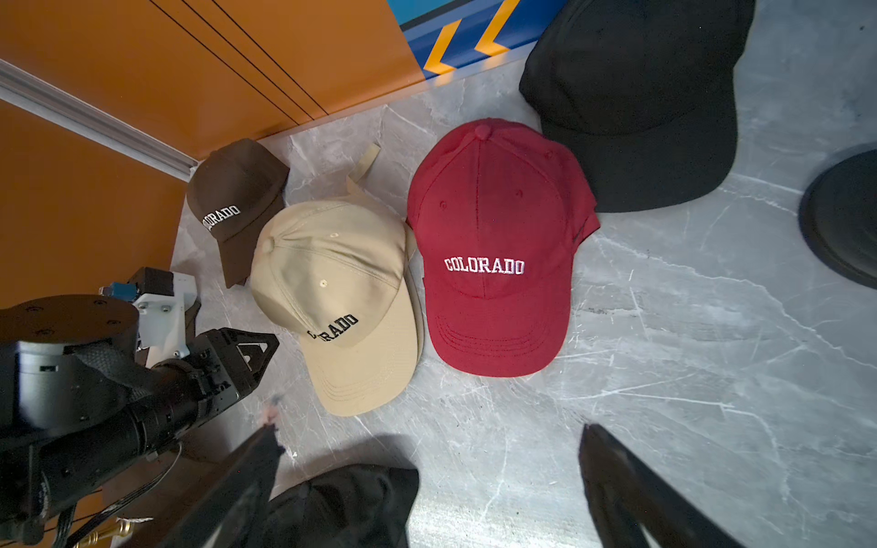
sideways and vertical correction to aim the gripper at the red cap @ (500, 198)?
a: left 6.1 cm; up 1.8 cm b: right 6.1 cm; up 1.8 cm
b: right 6.1 cm; up 1.8 cm

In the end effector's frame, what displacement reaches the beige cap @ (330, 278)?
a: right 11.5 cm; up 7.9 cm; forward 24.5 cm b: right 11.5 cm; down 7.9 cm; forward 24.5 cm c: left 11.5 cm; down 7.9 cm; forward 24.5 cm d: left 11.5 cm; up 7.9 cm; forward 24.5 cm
c: left 11.5 cm; down 7.9 cm; forward 24.5 cm

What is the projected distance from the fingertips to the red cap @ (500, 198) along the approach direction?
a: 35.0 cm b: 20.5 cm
b: 20.5 cm

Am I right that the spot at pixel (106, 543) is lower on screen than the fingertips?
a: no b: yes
b: yes

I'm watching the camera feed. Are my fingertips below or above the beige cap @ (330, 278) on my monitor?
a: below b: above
a: below

